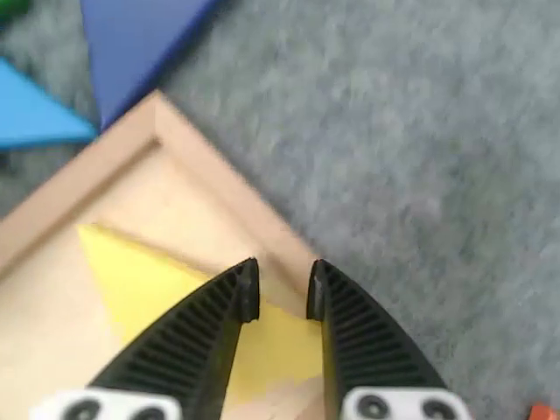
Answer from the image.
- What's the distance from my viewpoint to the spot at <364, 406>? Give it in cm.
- 7.3 centimeters
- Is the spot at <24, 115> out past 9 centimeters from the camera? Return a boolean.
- True
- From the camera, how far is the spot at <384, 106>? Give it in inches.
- 5.7 inches
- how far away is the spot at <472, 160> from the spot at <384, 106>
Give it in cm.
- 4.0 centimeters
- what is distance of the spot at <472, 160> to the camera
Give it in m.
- 0.150 meters
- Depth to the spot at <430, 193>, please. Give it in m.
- 0.148 meters
